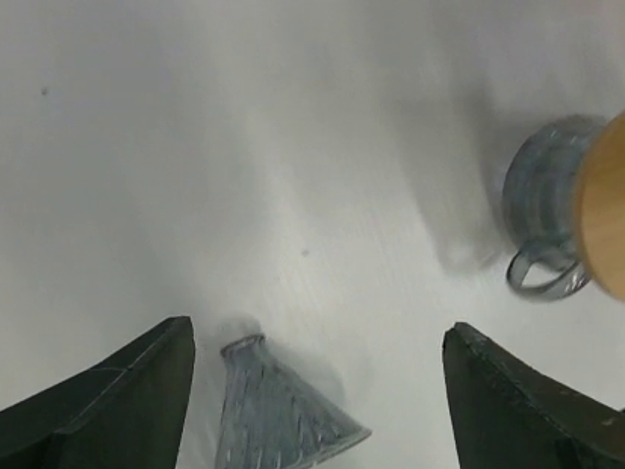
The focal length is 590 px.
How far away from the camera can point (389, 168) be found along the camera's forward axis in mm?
401

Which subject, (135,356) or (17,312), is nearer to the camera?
(135,356)

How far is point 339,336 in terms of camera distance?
409 millimetres

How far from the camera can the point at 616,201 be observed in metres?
0.315

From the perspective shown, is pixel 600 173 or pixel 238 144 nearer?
pixel 600 173

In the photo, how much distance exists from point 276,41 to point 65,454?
13.28 inches

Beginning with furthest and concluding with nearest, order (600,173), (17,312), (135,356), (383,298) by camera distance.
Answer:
(383,298)
(17,312)
(600,173)
(135,356)

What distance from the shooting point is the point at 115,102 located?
365 millimetres

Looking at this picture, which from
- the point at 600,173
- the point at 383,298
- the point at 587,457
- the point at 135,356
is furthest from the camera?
the point at 383,298

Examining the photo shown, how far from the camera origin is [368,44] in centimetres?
38.8

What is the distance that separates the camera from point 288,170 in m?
0.389

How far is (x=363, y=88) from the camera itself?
1.283 feet

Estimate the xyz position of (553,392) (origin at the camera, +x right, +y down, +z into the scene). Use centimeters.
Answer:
(4.0, 2.6, 9.6)

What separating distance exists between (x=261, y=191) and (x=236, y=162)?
0.024 metres

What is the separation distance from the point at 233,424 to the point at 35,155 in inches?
8.11

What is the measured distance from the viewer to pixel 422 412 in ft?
1.405

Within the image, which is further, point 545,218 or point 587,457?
point 545,218

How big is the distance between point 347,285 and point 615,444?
0.332 metres

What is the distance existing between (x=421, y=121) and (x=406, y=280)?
109 mm

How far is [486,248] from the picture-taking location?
421 millimetres

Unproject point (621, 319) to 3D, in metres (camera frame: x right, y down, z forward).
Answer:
(0.237, 0.066, 0.448)

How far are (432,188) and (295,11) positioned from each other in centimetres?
14.6

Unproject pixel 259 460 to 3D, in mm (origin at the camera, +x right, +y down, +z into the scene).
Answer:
(-30, 129, 331)
